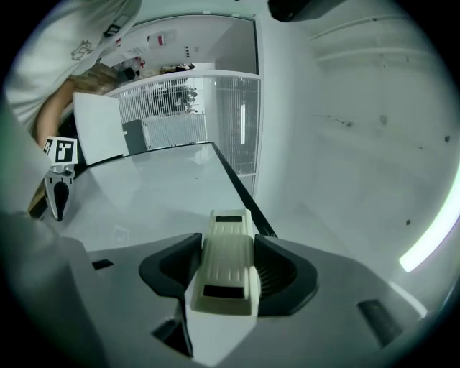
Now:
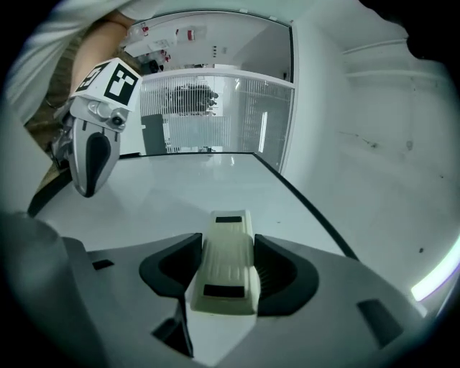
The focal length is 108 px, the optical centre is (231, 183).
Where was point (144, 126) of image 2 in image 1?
[125, 132]
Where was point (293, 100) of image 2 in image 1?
[260, 91]
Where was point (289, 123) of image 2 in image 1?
[258, 113]
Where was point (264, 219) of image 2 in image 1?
[186, 177]
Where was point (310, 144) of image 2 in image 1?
[283, 129]
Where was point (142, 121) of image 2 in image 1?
[123, 128]
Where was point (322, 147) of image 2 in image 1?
[296, 131]
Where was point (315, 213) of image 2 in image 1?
[228, 173]
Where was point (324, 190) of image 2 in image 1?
[305, 172]
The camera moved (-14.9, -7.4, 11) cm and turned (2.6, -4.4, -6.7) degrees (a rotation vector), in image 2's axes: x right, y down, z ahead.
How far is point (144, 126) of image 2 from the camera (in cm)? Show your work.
In image 1: (125, 132)
Lens distortion: too large to triangulate
Depth ≈ 88.6 cm
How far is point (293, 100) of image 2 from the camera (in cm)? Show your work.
In image 1: (260, 91)
Lens distortion: too large to triangulate
Depth ≈ 95.5 cm
